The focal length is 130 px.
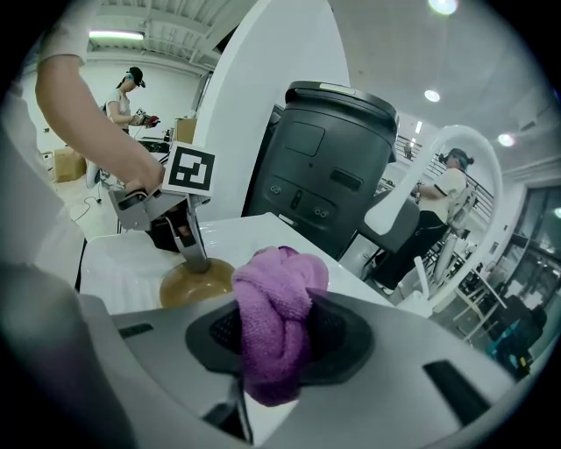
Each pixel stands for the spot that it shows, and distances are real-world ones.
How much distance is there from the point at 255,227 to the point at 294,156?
34.3cm

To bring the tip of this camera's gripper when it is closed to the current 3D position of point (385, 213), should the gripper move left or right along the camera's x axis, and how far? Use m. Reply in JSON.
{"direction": "right", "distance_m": 0.110}

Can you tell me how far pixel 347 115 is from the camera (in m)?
0.380

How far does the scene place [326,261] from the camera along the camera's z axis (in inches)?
12.47

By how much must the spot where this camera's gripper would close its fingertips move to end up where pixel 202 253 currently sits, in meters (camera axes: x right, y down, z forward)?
(-0.110, -0.006, 0.070)

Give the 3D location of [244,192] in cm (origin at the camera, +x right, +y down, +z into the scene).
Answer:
(-17.3, -13.9, 61.7)

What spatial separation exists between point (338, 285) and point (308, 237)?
303mm

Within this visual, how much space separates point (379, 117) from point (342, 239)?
19.55 inches

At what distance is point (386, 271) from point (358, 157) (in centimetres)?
111.8

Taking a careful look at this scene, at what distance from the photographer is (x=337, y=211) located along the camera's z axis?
493 millimetres

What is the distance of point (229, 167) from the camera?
1.574 feet

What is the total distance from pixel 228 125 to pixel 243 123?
0.060 meters

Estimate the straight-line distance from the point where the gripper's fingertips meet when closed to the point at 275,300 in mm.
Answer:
41

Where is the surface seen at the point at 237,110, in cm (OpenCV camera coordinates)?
(-15.1, -38.3, 36.5)

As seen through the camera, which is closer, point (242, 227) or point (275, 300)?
point (275, 300)

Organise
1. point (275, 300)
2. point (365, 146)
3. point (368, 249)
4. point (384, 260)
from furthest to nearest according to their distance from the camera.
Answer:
point (368, 249)
point (384, 260)
point (365, 146)
point (275, 300)

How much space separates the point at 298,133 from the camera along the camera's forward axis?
18.87 inches

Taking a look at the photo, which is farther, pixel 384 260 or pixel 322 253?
pixel 384 260

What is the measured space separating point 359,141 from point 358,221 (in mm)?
310

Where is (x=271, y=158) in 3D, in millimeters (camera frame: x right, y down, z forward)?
(-44, -286, 568)

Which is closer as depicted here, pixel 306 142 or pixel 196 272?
pixel 196 272

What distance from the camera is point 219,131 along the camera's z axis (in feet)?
1.227

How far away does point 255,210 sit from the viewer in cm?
65.7

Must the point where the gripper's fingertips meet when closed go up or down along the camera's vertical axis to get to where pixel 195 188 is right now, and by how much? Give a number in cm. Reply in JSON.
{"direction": "up", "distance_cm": 9.2}

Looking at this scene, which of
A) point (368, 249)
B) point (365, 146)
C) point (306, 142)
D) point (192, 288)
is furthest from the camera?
point (368, 249)

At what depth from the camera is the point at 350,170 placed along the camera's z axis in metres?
0.435

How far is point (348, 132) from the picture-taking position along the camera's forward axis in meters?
0.399
